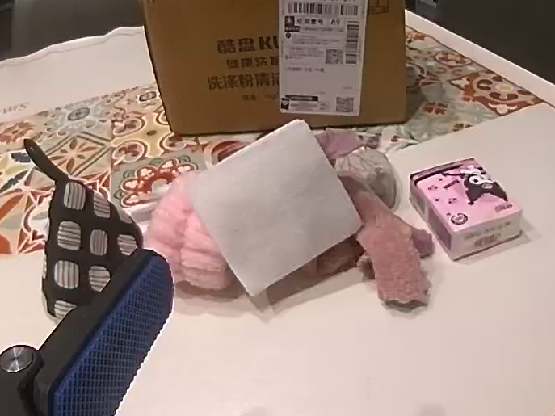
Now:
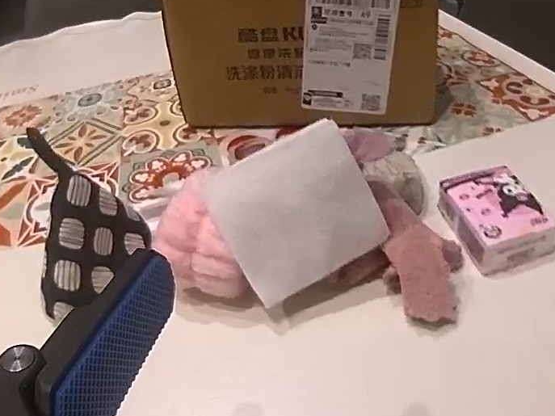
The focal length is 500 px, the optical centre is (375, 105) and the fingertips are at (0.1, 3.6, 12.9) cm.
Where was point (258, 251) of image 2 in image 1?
[241, 245]
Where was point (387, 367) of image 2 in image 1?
[365, 348]
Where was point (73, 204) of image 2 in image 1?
[69, 208]
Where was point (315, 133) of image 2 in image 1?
[288, 134]
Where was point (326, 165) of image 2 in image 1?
[300, 164]
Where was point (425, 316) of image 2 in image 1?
[398, 299]
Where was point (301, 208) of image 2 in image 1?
[279, 204]
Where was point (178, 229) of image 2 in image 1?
[168, 228]
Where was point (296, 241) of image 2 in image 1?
[276, 235]
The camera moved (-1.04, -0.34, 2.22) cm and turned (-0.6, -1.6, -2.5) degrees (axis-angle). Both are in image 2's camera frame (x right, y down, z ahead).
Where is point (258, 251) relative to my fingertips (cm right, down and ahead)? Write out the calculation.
Match in image 1: (241, 245)
Lens distortion: small
With the camera's turn undone = (241, 245) rotated by (0.6, 1.6, 2.5) degrees = (250, 233)
Disparity in y = 233 - 251 = -18 px
Pixels from centre = 233 - 105 = 128 px
Depth = (focal length · move down - pixels from centre · move ahead) / disparity = (500 · (-0.34) - 128 · 2.22) / (-18) = (-170 - 284.16) / (-18) = -454.16 / (-18) = 25.2 cm
Right of the camera ≈ -6.2 cm
Down from the camera ≈ 7.7 cm
Offset = (right, down, depth) - fingertips = (-6.2, 7.7, 25.2) - (0.1, 3.6, 12.9) = (-6.3, 4.1, 12.3) cm
Between the fingers? no
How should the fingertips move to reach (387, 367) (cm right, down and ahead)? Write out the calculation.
Match in image 1: (365, 348)
Lens distortion: too large to triangulate
Depth ≈ 23.0 cm
Right of the camera ≈ 0.6 cm
Down from the camera ≈ 13.3 cm
Offset = (right, down, depth) - fingertips = (0.6, 13.3, 23.0) - (0.1, 3.6, 12.9) = (0.5, 9.7, 10.1) cm
Between the fingers? no
